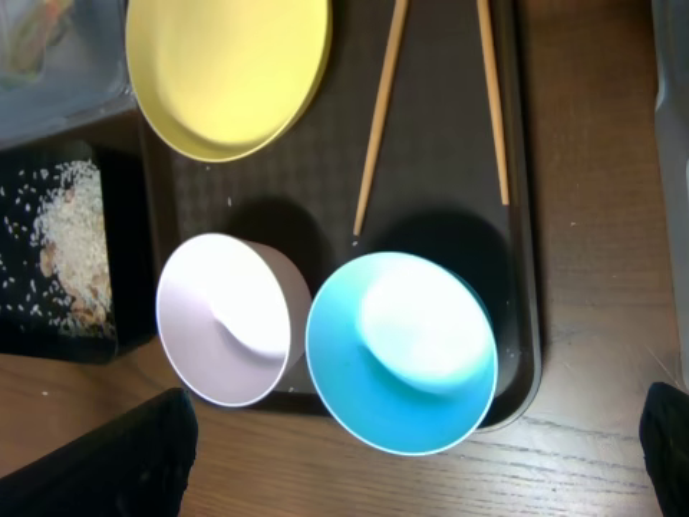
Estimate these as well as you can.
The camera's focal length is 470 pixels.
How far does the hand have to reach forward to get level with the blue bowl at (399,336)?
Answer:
about 18.9 cm
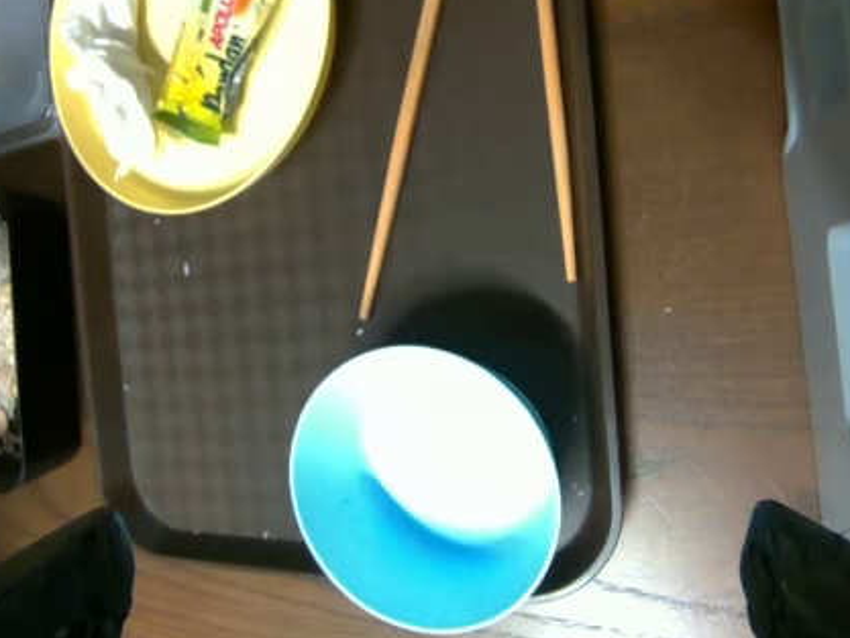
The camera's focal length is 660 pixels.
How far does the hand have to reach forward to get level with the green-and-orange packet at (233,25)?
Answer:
about 29.6 cm
